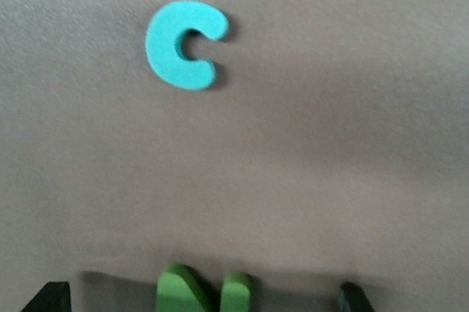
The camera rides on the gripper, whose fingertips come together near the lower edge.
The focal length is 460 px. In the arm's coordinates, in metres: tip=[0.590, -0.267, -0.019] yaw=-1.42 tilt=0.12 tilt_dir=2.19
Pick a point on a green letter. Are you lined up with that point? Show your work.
Green letter: pixel (184, 305)
Where the gripper would land: (204, 307)
Error right in the image ≈ -0.002 m
Error up in the image ≈ 0.011 m
Image right, in the arm's axes = (cos(yaw), sin(yaw)) = (cos(-1.42), sin(-1.42)) = (0.150, -0.989)
Image up, in the arm's axes = (-sin(yaw), cos(yaw)) = (0.989, 0.150)
Move = error right × image right + error up × image up = -0.002 × (0.150, -0.989) + 0.011 × (0.989, 0.150) = (0.011, 0.004) m
Goal = tip + move = (0.590, -0.267) + (0.011, 0.004) = (0.601, -0.263) m
Length of the move = √(0.011² + 0.004²) = 0.012 m
Lined up (within 0.02 m)? 0.012 < 0.02, so yes
